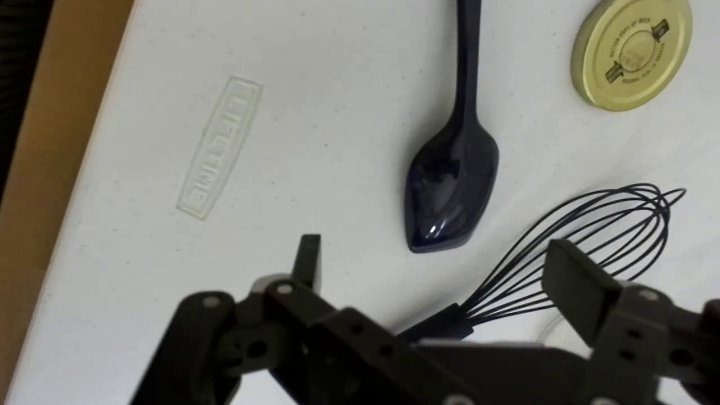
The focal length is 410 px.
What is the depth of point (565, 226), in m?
0.279
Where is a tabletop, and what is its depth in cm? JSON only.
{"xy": [337, 112], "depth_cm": 21.1}
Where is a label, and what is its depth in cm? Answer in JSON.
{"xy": [220, 149], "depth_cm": 20.5}
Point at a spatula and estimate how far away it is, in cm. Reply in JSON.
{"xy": [452, 185], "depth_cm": 22.5}
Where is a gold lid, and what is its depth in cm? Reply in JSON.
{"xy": [633, 54], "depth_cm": 22.6}
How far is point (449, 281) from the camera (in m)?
0.276
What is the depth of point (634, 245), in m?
0.302
